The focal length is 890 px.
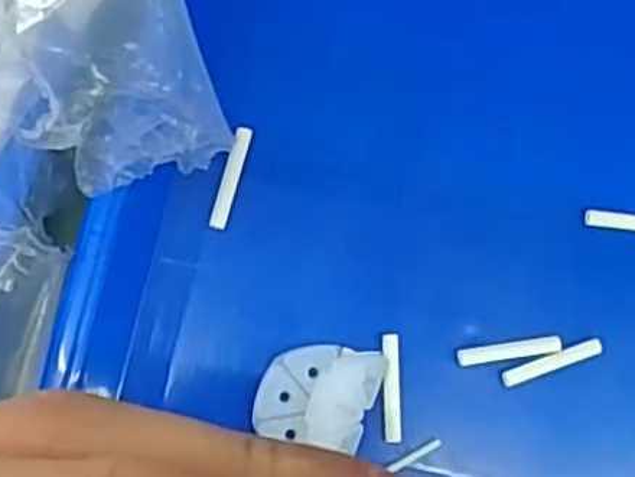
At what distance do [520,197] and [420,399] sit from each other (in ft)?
0.245

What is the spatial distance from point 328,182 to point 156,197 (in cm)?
5.6

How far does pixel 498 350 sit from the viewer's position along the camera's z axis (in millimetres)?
287

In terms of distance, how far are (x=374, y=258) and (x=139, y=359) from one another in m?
0.081

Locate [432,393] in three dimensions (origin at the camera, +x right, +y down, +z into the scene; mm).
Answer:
(37, 49, 284)

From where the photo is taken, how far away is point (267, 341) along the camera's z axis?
28.6cm

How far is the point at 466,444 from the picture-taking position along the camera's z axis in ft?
0.929

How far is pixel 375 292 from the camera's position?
0.942ft

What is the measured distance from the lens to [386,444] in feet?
0.915

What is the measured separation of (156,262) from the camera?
284 millimetres

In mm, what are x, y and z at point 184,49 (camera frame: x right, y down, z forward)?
(-32, -45, 210)

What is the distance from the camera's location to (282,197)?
0.290 m

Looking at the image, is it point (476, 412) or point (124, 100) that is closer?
point (124, 100)

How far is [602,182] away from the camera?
0.993 ft

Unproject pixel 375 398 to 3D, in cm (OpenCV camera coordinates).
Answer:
(1.8, 5.0, 27.8)

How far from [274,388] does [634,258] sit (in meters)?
0.128

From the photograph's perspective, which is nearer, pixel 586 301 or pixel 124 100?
pixel 124 100

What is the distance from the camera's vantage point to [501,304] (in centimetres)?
29.0

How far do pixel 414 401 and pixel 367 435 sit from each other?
0.019 m

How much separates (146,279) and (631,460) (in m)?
0.167
